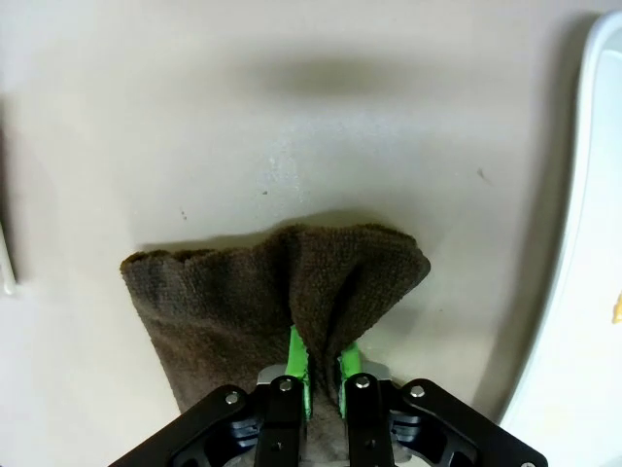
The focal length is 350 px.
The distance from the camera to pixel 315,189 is 14.1 centimetres.
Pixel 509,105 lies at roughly 12.4 centimetres from the camera.
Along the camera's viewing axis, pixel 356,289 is 13.0 centimetres out.
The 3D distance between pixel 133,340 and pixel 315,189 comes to 12.7 centimetres.
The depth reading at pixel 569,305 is 14.9 centimetres.
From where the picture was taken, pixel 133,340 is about 17.1 centimetres away.
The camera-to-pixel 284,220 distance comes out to 14.5 centimetres.
